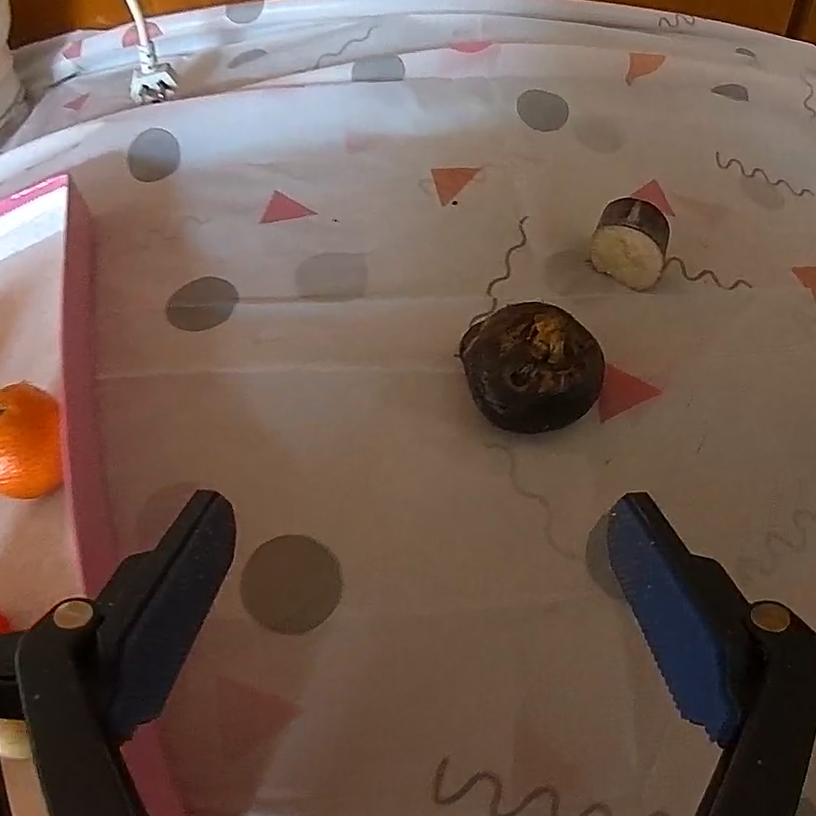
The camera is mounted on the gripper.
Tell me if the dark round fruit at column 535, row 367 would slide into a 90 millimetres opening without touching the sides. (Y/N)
Y
